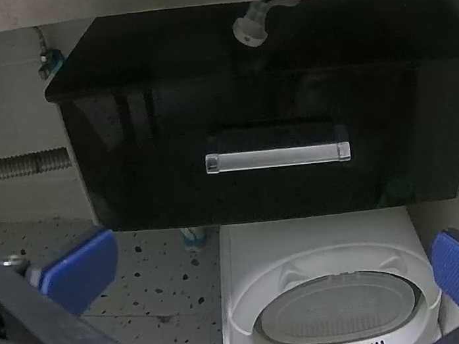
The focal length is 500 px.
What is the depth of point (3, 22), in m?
0.369
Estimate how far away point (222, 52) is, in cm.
53.8
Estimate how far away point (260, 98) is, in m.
0.518
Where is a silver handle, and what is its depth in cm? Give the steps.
Pixel: (278, 154)
Endpoints: (205, 164), (350, 151)
Span in pixels = √((350 − 205)² + (164 − 151)²) = 146 px
Actual span ≈ 15.3 cm
Distance from the camera = focal length × actual span ÷ span in pixels = 500 × 15.3 ÷ 146 = 52.4 cm
